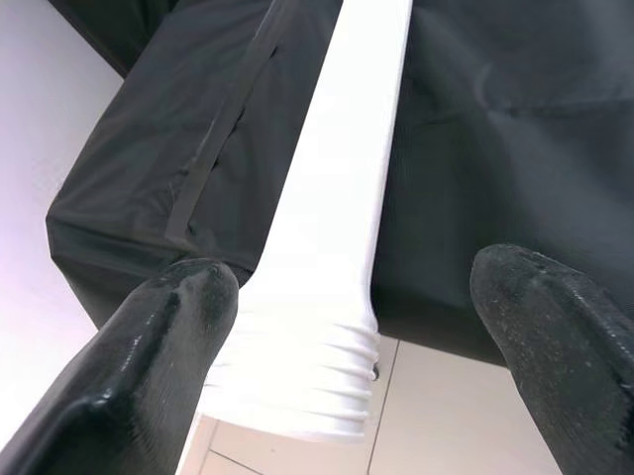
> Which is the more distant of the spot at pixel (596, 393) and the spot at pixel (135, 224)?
spot at pixel (135, 224)
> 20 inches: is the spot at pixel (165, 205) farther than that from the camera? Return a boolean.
false
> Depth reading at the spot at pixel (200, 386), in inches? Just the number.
3.3
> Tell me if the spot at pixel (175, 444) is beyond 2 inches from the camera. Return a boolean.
true
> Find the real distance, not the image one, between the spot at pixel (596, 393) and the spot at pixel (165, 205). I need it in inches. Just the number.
11.4
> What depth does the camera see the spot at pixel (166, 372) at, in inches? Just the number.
2.5
